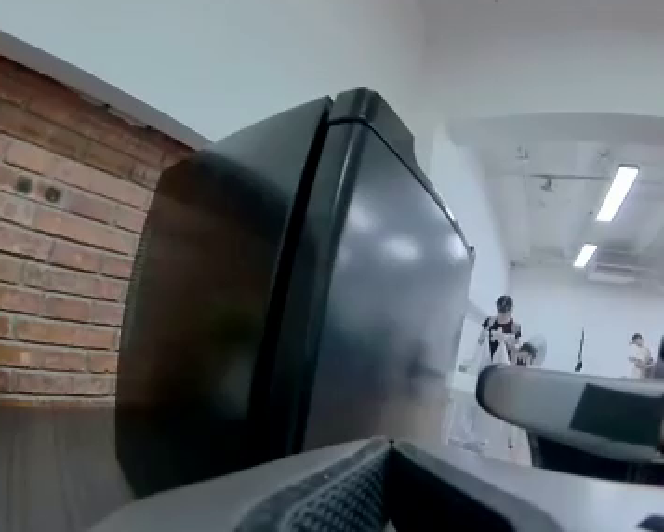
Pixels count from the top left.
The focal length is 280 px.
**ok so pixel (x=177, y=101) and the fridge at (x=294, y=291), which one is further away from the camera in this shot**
Pixel (x=177, y=101).

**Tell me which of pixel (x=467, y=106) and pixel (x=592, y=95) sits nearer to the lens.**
Pixel (x=592, y=95).

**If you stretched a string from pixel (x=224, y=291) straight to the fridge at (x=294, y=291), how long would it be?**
Approximately 7.9cm.

